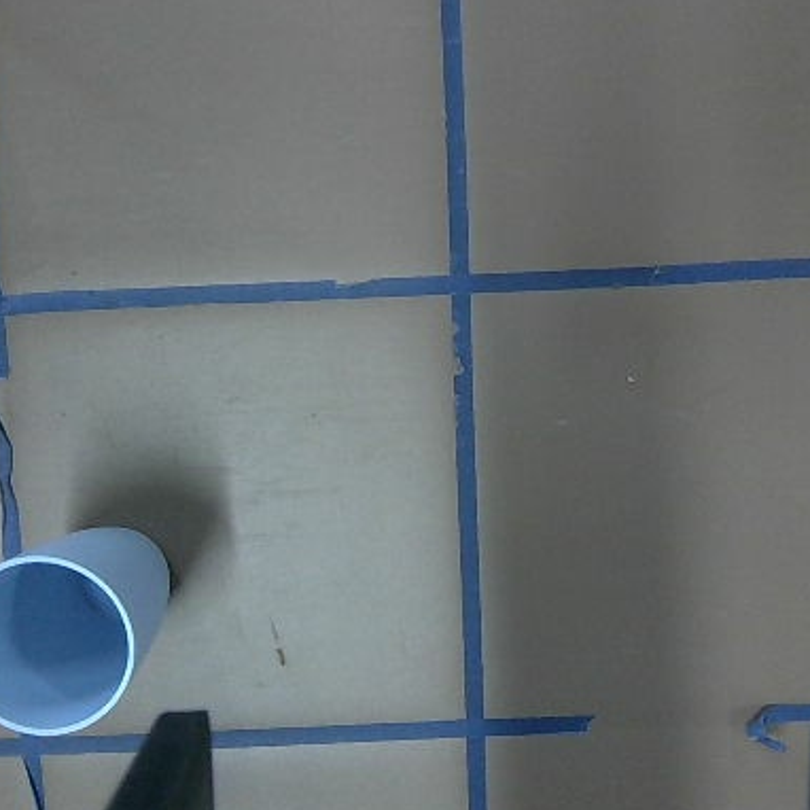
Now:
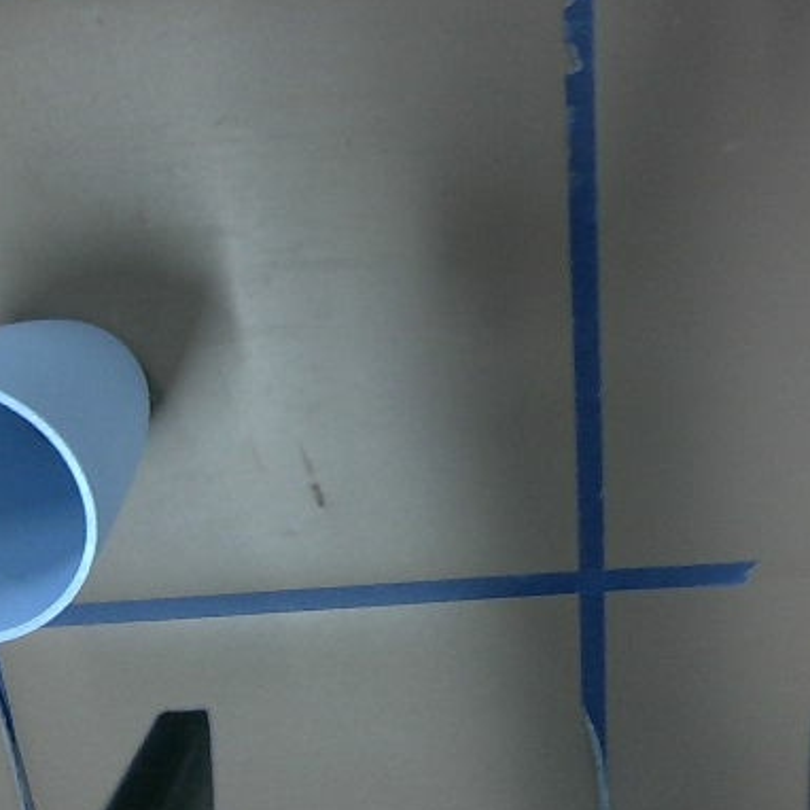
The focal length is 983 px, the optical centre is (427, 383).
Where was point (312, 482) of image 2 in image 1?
[277, 647]
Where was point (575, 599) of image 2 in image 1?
[463, 741]
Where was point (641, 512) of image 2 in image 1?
[512, 674]
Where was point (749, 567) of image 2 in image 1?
[589, 720]
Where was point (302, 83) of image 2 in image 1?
[284, 378]
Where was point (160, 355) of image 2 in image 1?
[178, 554]
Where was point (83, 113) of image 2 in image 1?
[144, 393]
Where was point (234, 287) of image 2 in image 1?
[232, 506]
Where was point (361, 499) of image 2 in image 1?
[312, 659]
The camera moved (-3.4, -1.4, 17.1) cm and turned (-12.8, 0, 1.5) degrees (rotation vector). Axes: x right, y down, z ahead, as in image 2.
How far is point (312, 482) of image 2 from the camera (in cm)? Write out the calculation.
In image 1: (277, 647)
Lens distortion: small
With the camera's turn undone = (277, 647) rotated by (12.8, 0, -1.5) degrees = (286, 425)
Parallax in y = 425 - 482 = -57 px
Pixels from centre = 425 - 383 = 42 px
Depth = (focal length * move down - pixels from centre * move ahead) / parallax = (983 * (-1.4) - 42 * 17.1) / (-57) = (-1376.2 - 718.2) / (-57) = -2094.4 / (-57) = 36.7 cm
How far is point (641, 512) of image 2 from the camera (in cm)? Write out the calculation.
In image 1: (512, 674)
Lens distortion: small
With the camera's turn undone = (512, 674) rotated by (12.8, 0, -1.5) degrees = (513, 444)
Parallax in x = 513 - 641 = -128 px
Pixels from centre = 513 - 427 = 86 px
Depth = (focal length * move right - pixels from centre * move ahead) / parallax = (983 * (-3.4) - 86 * 17.1) / (-128) = (-3342.2 - 1470.6) / (-128) = -4812.8 / (-128) = 37.6 cm
